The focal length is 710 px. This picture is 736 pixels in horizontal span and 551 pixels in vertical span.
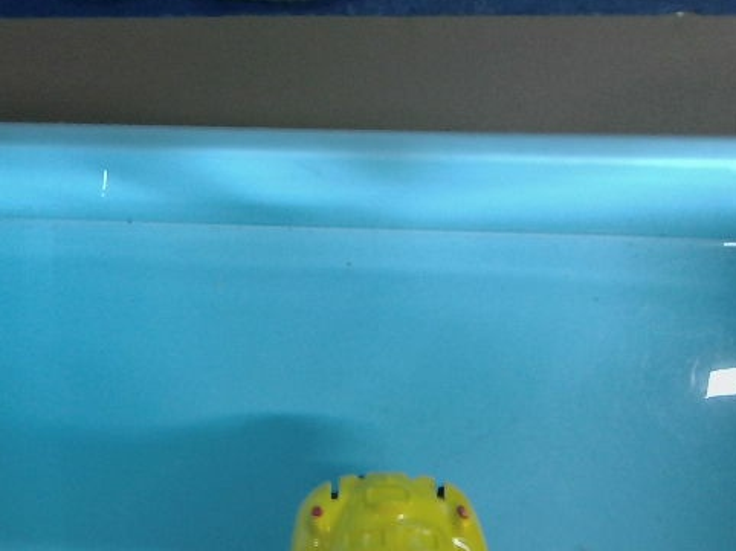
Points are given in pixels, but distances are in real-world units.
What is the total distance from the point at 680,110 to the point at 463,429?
0.370 ft

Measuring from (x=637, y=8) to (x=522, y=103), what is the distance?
4.2 centimetres

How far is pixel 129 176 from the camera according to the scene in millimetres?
140

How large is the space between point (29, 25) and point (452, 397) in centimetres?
17.5

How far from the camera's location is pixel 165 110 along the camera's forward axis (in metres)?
0.21

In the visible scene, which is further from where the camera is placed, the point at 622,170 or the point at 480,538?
the point at 480,538

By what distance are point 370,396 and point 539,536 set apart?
2.54 inches

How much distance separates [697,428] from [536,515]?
2.07 inches

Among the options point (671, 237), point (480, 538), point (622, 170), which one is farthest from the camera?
point (671, 237)

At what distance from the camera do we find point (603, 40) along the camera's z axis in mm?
211

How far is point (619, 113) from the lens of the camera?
211 millimetres

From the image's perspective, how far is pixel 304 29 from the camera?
0.21 meters

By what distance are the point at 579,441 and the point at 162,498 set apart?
127 mm

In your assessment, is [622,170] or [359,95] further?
[359,95]

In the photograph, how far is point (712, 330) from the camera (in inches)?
8.22

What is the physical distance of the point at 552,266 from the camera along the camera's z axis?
0.690 feet

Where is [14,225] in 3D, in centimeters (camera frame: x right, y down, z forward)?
(-11.0, -1.6, 21.5)

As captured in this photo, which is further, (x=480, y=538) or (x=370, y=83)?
(x=370, y=83)

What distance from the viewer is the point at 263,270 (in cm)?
21.3

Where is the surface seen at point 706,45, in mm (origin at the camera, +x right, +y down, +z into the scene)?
(98, -67, 210)

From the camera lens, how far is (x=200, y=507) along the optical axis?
214mm

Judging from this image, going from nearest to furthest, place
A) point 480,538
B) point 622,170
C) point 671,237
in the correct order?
point 622,170 < point 480,538 < point 671,237

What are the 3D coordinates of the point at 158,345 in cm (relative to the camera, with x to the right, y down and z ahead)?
(-6.5, 2.2, 21.5)
